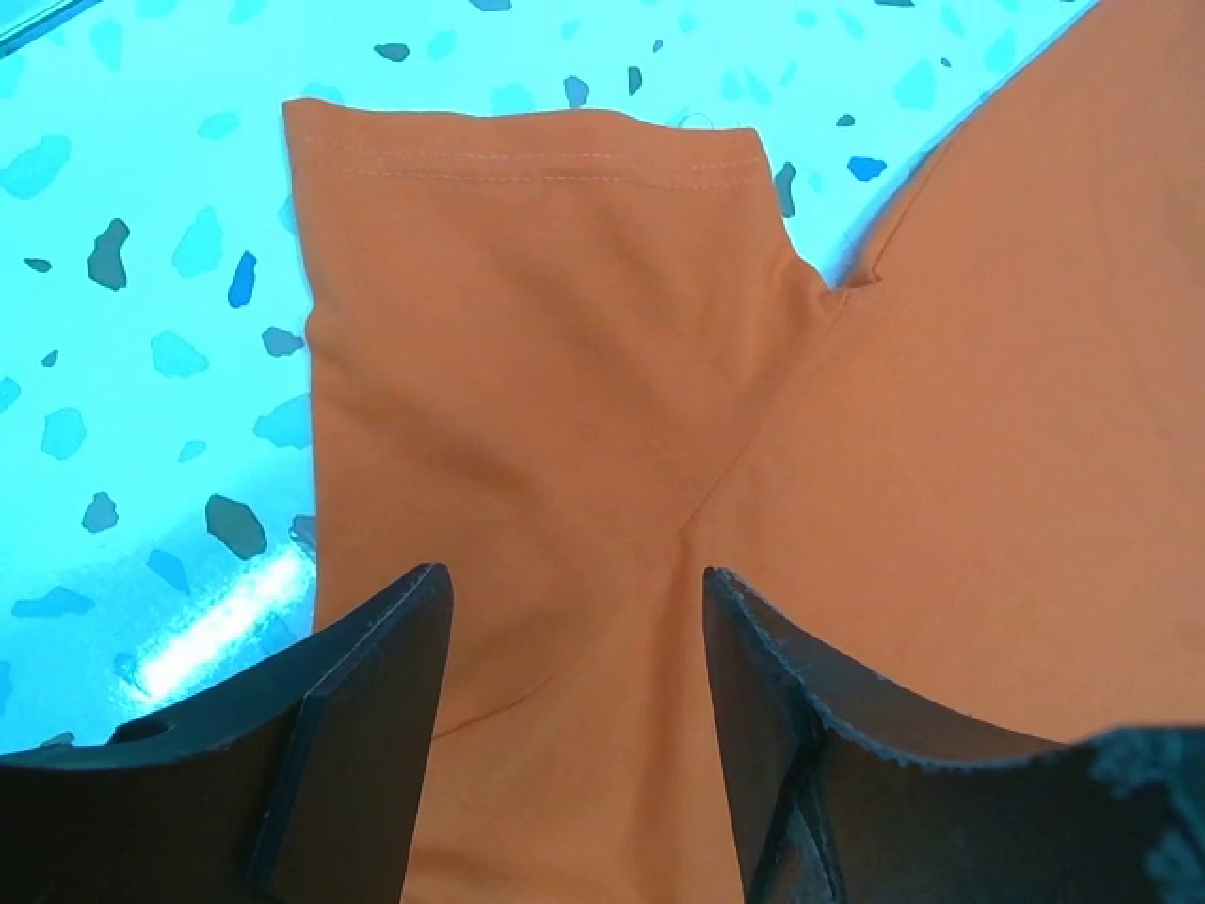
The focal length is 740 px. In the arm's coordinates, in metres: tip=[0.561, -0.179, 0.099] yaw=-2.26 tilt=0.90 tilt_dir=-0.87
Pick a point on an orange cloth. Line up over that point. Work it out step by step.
Orange cloth: pixel (592, 387)
Where the gripper would land: (526, 547)
Error right in the image ≈ 0.020 m
Error up in the image ≈ 0.050 m
Image right, in the arm's axes = (cos(yaw), sin(yaw)) = (cos(-2.26), sin(-2.26)) = (-0.636, -0.772)
Image up, in the arm's axes = (-sin(yaw), cos(yaw)) = (0.772, -0.636)
Move = error right × image right + error up × image up = 0.020 × (-0.636, -0.772) + 0.050 × (0.772, -0.636) = (0.026, -0.047) m
Target = tip + move = (0.561, -0.179) + (0.026, -0.047) = (0.587, -0.226) m
Distance to move = √(0.026² + (-0.047)²) = 0.054 m
Lined up already (within 0.02 m)? 0.054 ≥ 0.02, so no
